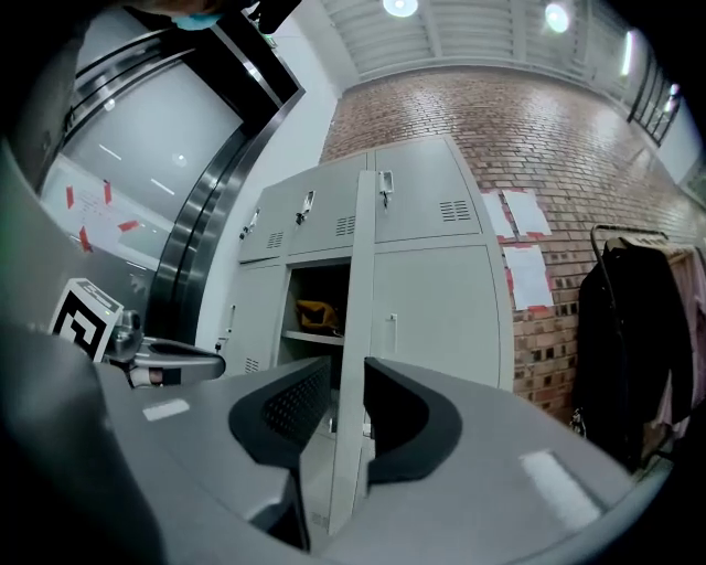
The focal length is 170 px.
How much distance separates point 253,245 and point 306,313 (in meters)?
0.395

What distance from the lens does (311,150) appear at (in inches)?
53.09

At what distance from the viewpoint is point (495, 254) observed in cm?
28.6

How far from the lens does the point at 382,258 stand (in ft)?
1.283

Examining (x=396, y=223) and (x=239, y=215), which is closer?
(x=396, y=223)

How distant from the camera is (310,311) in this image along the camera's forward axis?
0.516m

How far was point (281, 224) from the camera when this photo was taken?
60.5 centimetres

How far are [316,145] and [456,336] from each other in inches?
77.18

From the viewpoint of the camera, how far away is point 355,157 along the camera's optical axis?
56.5 centimetres

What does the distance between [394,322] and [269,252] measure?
503 millimetres

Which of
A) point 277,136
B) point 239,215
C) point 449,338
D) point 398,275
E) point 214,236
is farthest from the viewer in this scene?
point 277,136

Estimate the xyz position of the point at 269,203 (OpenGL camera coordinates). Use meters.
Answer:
(-0.396, 0.352, -0.709)

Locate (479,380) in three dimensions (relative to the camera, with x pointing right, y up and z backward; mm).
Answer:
(231, -188, -231)

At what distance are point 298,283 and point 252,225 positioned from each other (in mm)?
409

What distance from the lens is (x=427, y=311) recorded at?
1.026ft

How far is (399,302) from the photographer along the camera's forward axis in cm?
34.2

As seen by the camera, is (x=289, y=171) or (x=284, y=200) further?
(x=289, y=171)
